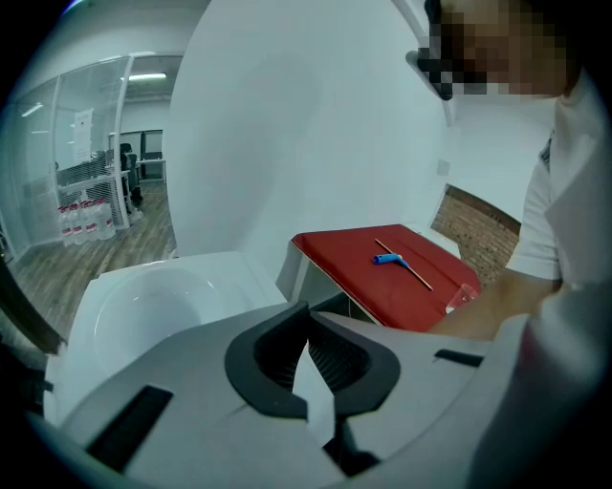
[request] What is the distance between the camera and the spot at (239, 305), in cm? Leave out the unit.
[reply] 15.4
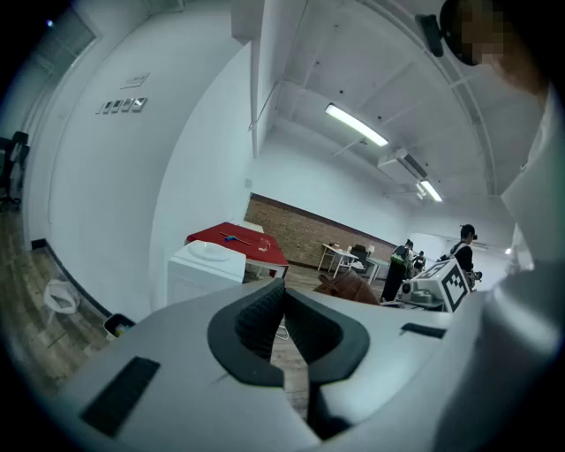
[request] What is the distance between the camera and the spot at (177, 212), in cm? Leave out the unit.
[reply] 63.9
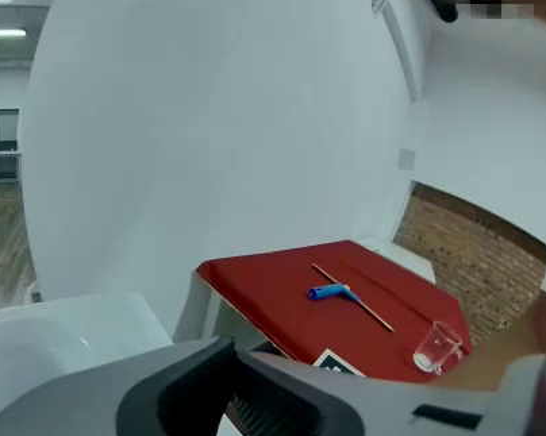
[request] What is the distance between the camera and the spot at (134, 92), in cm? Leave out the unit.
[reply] 28.7
